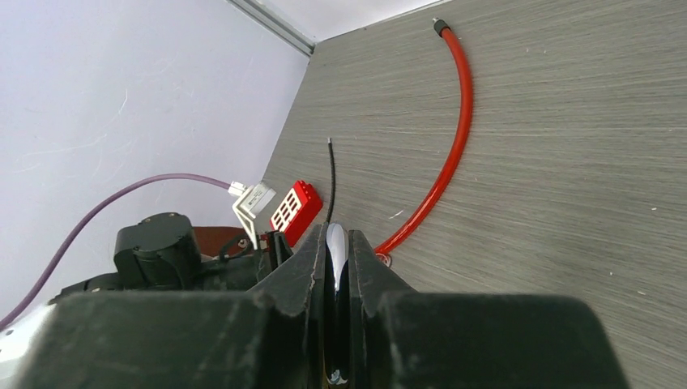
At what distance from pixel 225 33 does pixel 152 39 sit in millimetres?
149

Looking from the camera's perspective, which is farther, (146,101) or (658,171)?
(146,101)

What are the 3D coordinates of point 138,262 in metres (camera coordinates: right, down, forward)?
(-0.188, 0.061, 0.317)

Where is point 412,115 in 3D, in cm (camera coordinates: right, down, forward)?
(9.5, -11.3, 49.6)

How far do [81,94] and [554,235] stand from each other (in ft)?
2.565

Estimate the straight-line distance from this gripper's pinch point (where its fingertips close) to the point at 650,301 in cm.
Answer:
24.9

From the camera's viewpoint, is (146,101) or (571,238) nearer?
(571,238)

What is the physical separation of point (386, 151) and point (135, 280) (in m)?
0.349

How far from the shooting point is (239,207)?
1.260ft

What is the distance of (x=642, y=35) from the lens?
1.014 feet

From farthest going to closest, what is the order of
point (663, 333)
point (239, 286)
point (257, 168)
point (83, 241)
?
point (257, 168) → point (83, 241) → point (239, 286) → point (663, 333)

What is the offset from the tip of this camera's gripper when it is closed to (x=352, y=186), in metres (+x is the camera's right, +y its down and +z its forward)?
(0.013, -0.031, 0.396)

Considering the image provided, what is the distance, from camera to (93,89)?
2.128ft

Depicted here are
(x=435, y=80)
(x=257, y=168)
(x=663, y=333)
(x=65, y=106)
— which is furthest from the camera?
(x=257, y=168)

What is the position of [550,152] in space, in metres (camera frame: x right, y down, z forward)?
(0.198, -0.041, 0.336)

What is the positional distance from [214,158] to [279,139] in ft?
0.515

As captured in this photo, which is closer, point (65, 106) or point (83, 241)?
point (65, 106)

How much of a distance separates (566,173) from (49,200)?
2.670ft

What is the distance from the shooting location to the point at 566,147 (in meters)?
0.326

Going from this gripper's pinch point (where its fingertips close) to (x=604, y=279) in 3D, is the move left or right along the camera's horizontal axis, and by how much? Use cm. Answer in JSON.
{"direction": "right", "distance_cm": 20.6}

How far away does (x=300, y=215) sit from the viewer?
58.0cm

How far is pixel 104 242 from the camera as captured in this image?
0.699 metres

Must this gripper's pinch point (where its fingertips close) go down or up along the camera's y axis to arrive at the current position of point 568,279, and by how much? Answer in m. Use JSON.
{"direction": "down", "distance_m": 0.054}

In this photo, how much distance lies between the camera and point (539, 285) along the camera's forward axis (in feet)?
0.999

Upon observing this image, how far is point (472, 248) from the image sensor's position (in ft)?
1.190

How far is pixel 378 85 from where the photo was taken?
582 millimetres

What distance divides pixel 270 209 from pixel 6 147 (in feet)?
1.501
